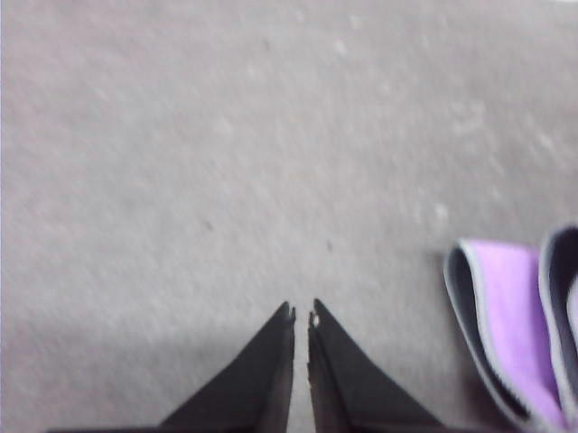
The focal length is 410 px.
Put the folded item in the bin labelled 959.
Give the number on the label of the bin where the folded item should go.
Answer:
The bin is labelled 959.
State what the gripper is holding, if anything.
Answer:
Nothing
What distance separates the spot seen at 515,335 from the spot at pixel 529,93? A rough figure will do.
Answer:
~0.31 metres
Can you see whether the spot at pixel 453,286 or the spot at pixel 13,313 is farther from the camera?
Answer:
the spot at pixel 453,286
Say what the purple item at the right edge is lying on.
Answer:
A grey, speckled surface
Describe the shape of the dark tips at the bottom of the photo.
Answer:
They taper upwards to narrow points.
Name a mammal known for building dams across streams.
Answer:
The beaver
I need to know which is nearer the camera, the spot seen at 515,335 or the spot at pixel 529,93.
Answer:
the spot seen at 515,335
